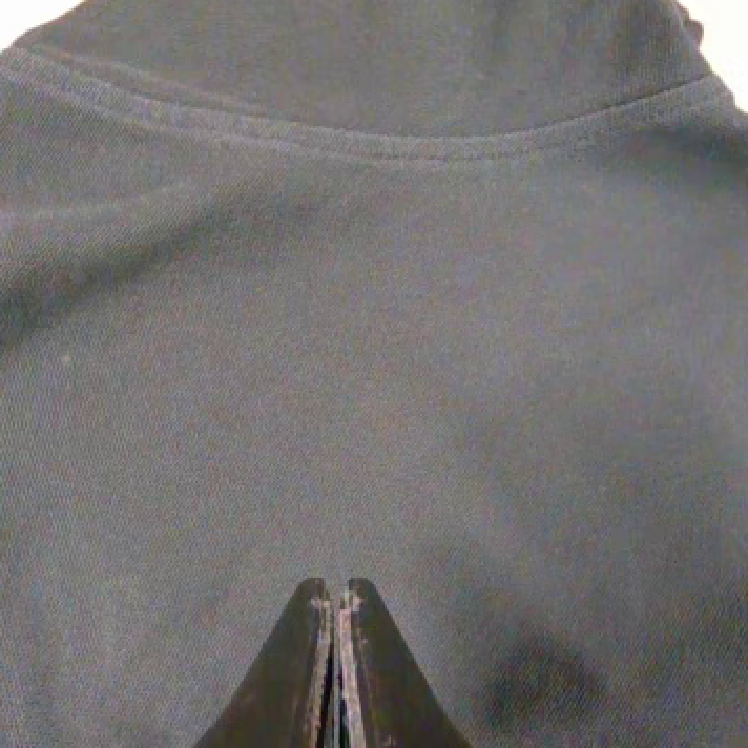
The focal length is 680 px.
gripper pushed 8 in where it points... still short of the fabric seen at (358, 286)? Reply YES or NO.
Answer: NO.
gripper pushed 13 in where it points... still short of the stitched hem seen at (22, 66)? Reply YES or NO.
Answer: NO.
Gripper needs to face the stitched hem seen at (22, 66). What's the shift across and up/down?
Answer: 3.5 in left / 2.6 in up.
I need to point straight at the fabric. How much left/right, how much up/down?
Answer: 0.2 in right / 0.4 in up.
